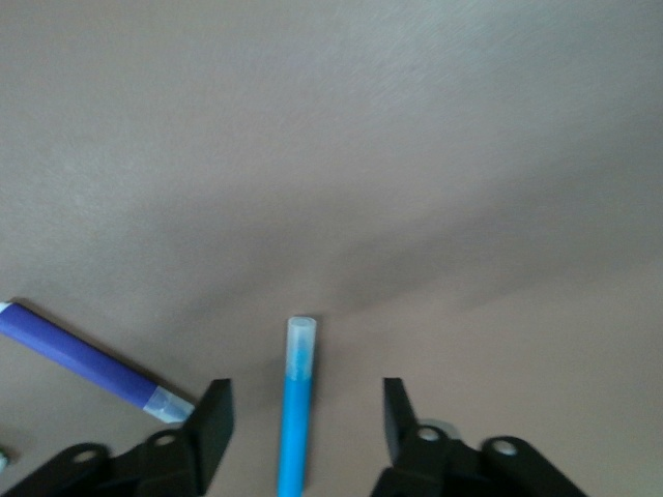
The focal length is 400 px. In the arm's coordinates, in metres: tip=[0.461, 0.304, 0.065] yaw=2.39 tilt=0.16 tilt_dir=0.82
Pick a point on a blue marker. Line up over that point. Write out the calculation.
Blue marker: pixel (22, 325)
Spot straight below the gripper: (313, 321)
Gap right in the image ≈ -0.159 m
Gap up in the image ≈ 0.005 m
Image right, in the arm's axes = (cos(yaw), sin(yaw)) = (cos(2.39), sin(2.39)) = (-0.731, 0.683)
Image up, in the arm's axes = (-sin(yaw), cos(yaw)) = (-0.683, -0.731)
Move = gap right × image right + gap up × image up = -0.159 × (-0.731, 0.683) + 0.005 × (-0.683, -0.731) = (0.113, -0.112) m
New position = tip + move = (0.461, 0.304) + (0.113, -0.112) = (0.574, 0.192) m
Distance to move = √(0.113² + (-0.112)²) = 0.159 m
Lined up before the move (within 0.02 m)? 0.159 ≥ 0.02, so no
